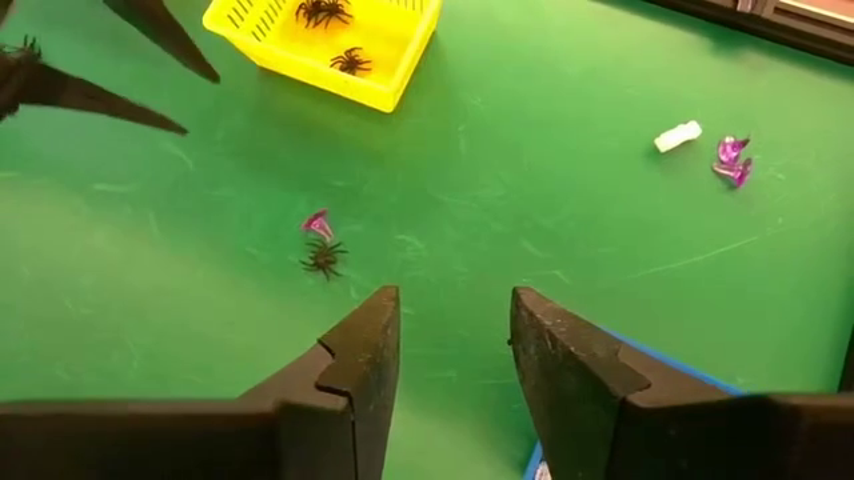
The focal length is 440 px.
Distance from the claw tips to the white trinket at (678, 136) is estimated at twenty-eight centimetres.
